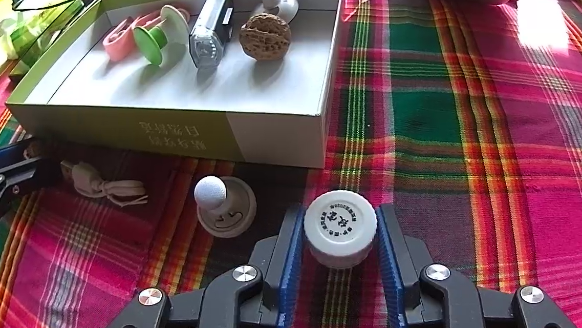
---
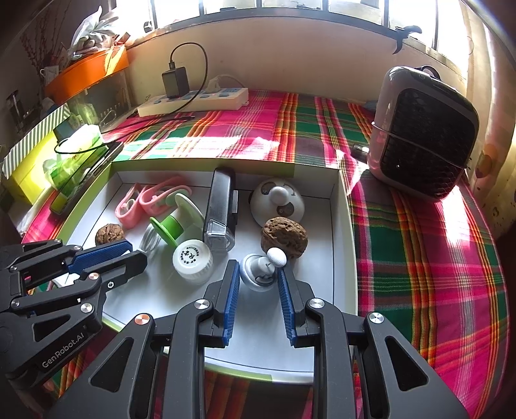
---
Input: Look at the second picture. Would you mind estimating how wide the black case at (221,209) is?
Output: Something like 0.9 inches.
